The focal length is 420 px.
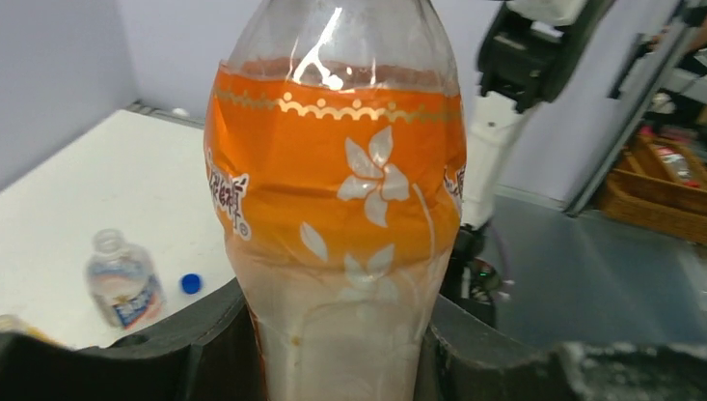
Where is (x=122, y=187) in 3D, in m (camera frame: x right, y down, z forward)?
(-0.429, -0.023, 0.765)

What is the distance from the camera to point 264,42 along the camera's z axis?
0.069m

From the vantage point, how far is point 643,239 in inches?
33.78

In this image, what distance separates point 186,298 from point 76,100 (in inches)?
20.66

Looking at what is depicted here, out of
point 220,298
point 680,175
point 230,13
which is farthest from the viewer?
point 680,175

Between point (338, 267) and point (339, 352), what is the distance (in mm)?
21

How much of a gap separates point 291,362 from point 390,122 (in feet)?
0.163

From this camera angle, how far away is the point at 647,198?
90.3cm

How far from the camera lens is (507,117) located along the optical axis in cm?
48.4

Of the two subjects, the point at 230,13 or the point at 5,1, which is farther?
the point at 230,13

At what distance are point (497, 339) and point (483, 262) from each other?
27.50 inches

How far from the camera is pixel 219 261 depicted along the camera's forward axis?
66.9 cm

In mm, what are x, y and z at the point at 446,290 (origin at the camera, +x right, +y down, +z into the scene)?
(152, 147, 681)

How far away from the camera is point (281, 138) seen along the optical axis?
64 millimetres

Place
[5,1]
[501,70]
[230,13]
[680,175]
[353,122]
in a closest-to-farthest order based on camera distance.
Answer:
1. [353,122]
2. [501,70]
3. [5,1]
4. [230,13]
5. [680,175]

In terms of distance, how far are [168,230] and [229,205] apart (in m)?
0.700

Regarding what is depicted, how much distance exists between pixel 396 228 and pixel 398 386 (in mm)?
41

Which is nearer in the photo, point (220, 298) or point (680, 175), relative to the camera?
point (220, 298)

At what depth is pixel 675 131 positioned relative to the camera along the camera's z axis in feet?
3.851

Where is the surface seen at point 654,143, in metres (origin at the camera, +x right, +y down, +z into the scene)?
(0.785, -0.148, 1.091)

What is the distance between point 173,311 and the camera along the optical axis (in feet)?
1.933

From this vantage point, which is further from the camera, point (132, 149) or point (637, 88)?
point (132, 149)

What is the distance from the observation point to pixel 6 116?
2.307ft
